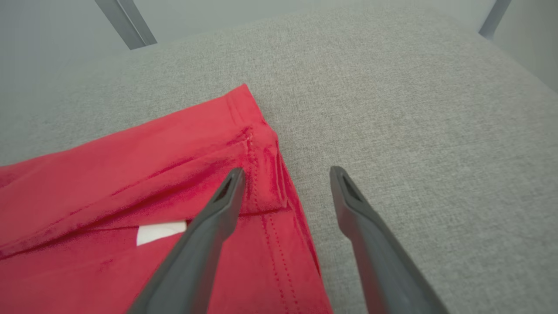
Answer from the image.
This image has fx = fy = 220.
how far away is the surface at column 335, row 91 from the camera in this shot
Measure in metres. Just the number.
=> 0.177
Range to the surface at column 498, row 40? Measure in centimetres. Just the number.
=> 67.0
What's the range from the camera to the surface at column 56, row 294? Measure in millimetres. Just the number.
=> 104
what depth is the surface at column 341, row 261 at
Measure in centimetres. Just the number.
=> 10.9
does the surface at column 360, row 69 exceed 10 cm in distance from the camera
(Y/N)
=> Y
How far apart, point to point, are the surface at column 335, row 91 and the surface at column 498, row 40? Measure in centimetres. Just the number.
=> 90.2
